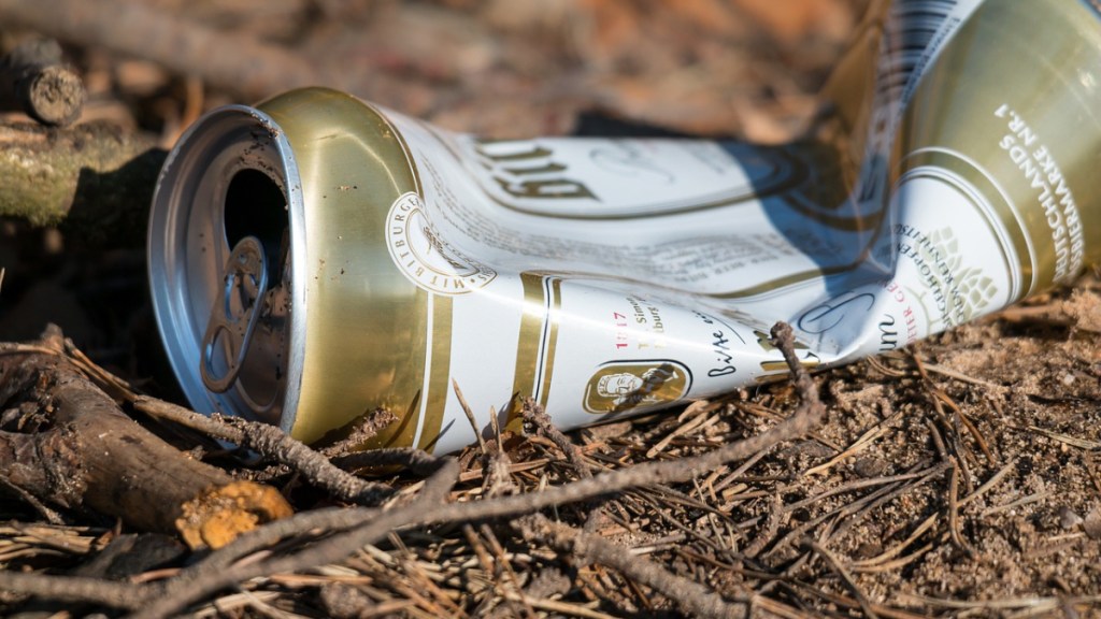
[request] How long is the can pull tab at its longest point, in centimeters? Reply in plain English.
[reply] I make the can pull tab about 2.6 cm.
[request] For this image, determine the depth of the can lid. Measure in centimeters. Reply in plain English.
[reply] The can lid sits about 21.8 cm away.
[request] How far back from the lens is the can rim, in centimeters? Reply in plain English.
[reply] Depth: 22.6 cm.
